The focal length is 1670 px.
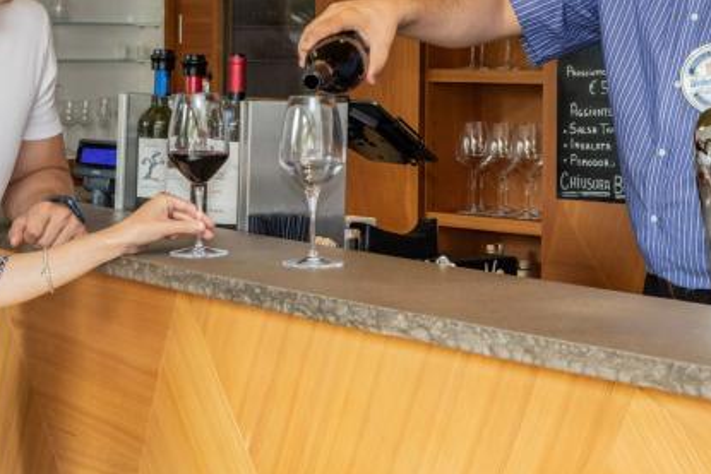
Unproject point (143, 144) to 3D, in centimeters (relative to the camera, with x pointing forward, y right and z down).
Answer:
(293, -37, -16)

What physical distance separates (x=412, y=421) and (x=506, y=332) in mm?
224

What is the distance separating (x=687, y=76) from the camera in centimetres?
271

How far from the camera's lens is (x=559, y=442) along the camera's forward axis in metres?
1.80

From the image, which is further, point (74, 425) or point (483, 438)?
point (74, 425)

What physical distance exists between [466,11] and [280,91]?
4524mm

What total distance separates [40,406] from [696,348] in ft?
4.51

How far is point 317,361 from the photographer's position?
2126mm

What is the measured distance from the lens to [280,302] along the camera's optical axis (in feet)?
7.05

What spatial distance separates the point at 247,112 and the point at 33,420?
628 mm

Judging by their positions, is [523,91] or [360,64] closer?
[360,64]

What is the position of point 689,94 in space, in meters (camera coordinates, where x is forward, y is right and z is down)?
(2.70, 0.54, -0.23)

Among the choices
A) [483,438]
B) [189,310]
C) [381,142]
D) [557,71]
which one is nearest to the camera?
[483,438]

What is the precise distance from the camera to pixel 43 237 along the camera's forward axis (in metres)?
2.52

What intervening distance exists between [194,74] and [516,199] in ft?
9.24

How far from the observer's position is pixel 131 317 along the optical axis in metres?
2.51

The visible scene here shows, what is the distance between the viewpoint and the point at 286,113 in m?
2.29

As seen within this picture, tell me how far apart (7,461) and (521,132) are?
271cm

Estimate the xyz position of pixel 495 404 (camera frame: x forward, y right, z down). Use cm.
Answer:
(188, 16, 19)

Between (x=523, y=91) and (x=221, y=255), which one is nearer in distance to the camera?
(x=221, y=255)

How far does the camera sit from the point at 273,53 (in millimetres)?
7456

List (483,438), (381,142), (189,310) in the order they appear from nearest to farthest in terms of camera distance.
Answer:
1. (483,438)
2. (189,310)
3. (381,142)

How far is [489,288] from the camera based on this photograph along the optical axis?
2114 millimetres
